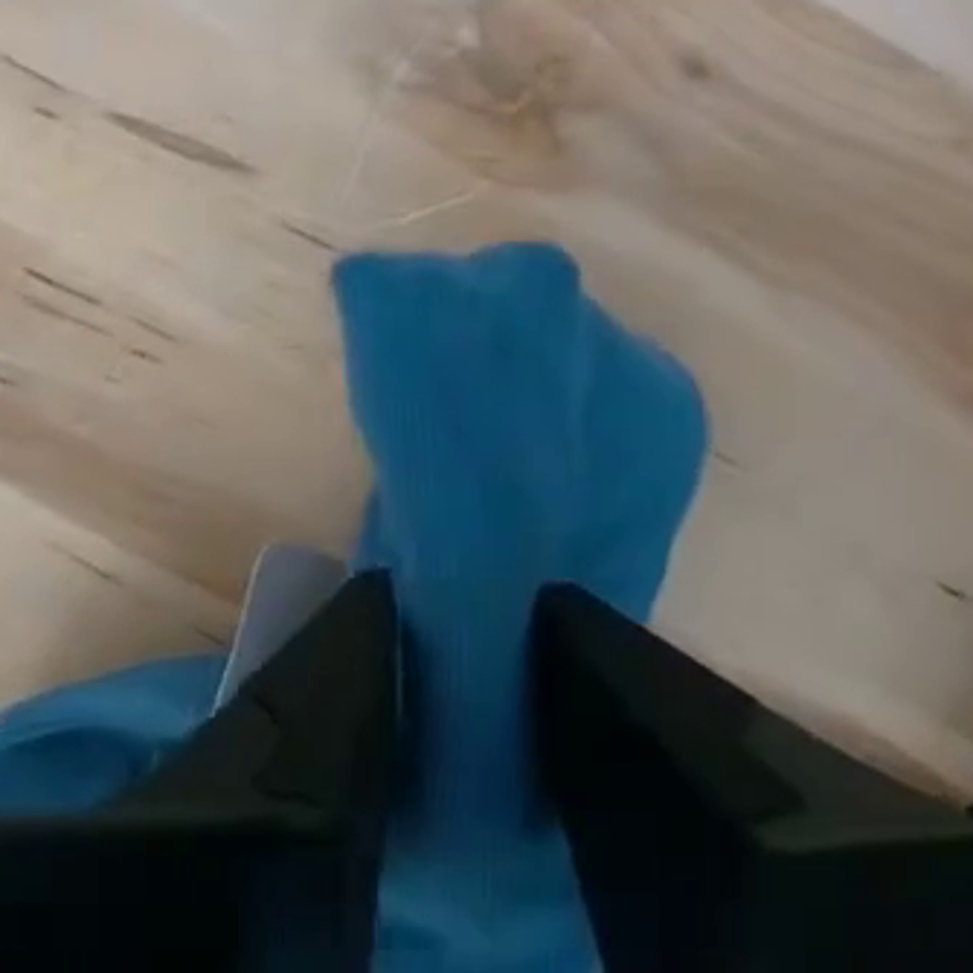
The hand-frame displacement from the fingertips to the grey-blue sock @ 512,422 is 0 cm to the right, 2 cm up and 0 cm forward.
